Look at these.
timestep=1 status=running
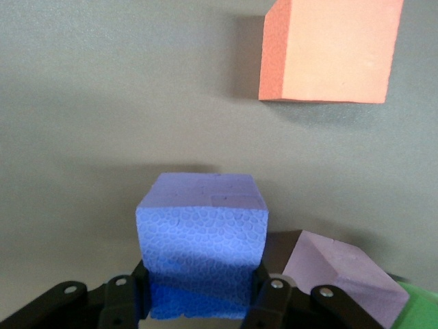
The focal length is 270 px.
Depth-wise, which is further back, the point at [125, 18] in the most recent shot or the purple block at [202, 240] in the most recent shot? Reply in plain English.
Depth comparison of the point at [125, 18] in the most recent shot and the purple block at [202, 240] in the most recent shot: the farther is the point at [125, 18] in the most recent shot.
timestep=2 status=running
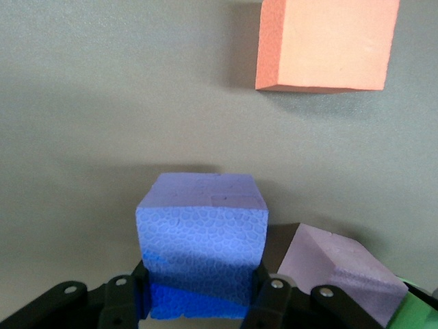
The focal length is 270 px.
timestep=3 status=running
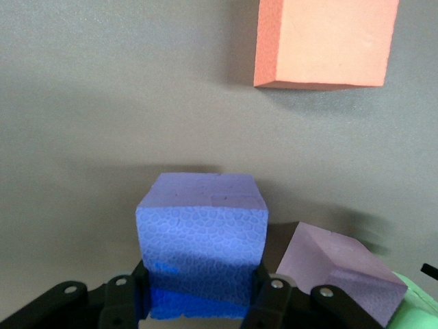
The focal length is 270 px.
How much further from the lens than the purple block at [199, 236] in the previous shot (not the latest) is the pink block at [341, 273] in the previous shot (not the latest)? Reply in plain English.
Seen from the camera, the pink block at [341, 273] in the previous shot (not the latest) lies further off than the purple block at [199, 236] in the previous shot (not the latest) by about 4.8 cm.
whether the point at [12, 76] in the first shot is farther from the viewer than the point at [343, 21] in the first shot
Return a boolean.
true
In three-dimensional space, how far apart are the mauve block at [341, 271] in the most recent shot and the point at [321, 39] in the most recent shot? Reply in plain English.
The distance from the mauve block at [341, 271] in the most recent shot to the point at [321, 39] in the most recent shot is 13.7 cm.
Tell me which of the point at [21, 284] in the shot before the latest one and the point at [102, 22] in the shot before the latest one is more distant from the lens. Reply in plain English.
Between the point at [21, 284] in the shot before the latest one and the point at [102, 22] in the shot before the latest one, the greater distance from the camera belongs to the point at [21, 284] in the shot before the latest one.
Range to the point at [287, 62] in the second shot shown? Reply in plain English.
The distance between the camera and the point at [287, 62] in the second shot shown comes out to 14.0 cm.
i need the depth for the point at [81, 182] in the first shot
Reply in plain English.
The point at [81, 182] in the first shot appears at a camera distance of 20.5 cm.
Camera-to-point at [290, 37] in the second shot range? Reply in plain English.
The point at [290, 37] in the second shot lies at roughly 13.7 cm from the camera.
